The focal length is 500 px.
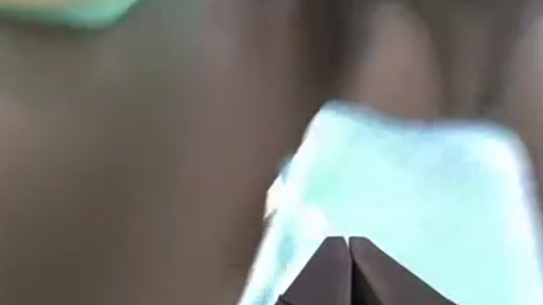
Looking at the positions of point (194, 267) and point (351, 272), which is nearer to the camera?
point (351, 272)

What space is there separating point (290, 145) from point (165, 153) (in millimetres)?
63

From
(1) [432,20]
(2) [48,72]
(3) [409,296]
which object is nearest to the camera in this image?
(3) [409,296]

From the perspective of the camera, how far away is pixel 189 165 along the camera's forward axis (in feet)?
0.792

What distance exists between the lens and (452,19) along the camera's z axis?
147 mm

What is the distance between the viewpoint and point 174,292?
0.183m

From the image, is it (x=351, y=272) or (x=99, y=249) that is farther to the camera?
(x=99, y=249)

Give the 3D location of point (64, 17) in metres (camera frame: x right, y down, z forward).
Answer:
(-0.146, -0.095, 0.363)

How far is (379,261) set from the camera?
9.0 cm

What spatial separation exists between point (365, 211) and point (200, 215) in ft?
0.233

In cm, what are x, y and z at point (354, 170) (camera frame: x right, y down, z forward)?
(3.9, 0.8, 23.1)

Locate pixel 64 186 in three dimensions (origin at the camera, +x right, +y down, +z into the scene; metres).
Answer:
(-0.093, 0.016, 0.229)

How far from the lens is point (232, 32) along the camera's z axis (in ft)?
1.173

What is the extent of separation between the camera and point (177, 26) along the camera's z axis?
14.25 inches

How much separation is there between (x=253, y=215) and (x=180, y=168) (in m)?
0.048

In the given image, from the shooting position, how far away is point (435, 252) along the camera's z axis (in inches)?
7.60

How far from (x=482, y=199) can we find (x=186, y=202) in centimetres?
13.3

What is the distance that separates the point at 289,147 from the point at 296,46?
0.372 feet

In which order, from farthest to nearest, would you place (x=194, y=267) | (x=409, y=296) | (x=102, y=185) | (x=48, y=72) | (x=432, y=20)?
(x=48, y=72) > (x=102, y=185) > (x=194, y=267) > (x=432, y=20) > (x=409, y=296)

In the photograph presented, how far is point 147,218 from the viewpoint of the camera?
0.699ft

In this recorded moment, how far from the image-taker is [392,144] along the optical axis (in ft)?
0.810

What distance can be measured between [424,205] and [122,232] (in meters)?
0.129

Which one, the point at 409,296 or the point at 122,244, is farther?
the point at 122,244
